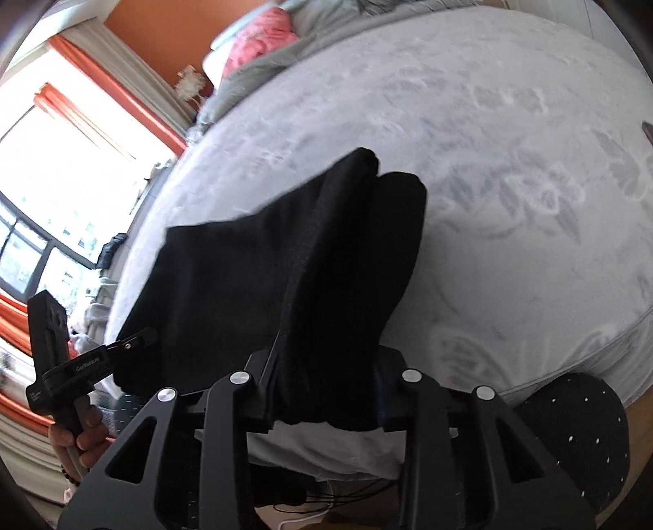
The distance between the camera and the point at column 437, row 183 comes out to 193mm.
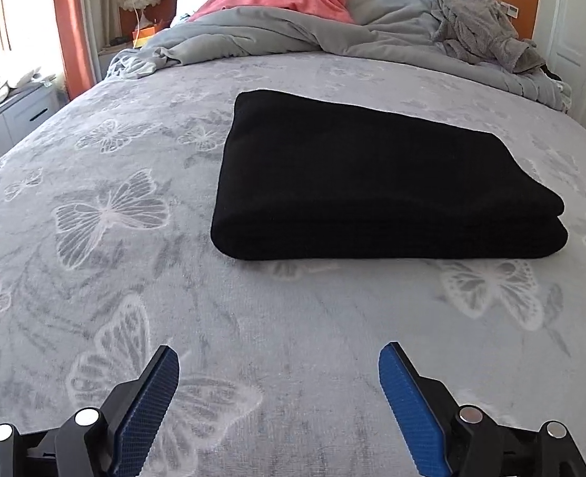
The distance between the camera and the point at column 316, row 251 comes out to 230mm.
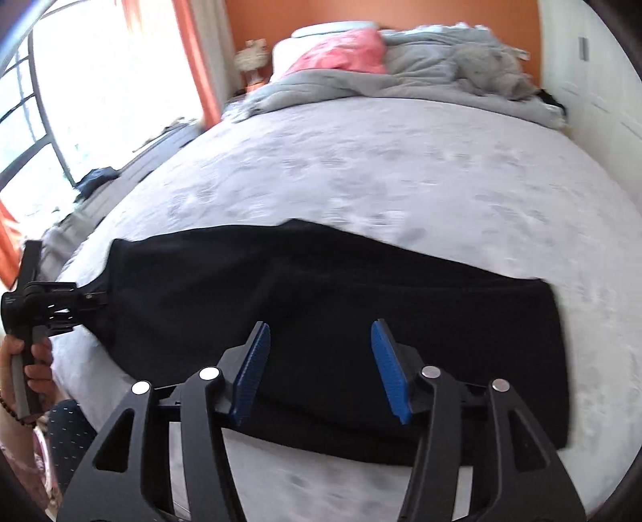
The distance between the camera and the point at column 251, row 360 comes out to 86mm.
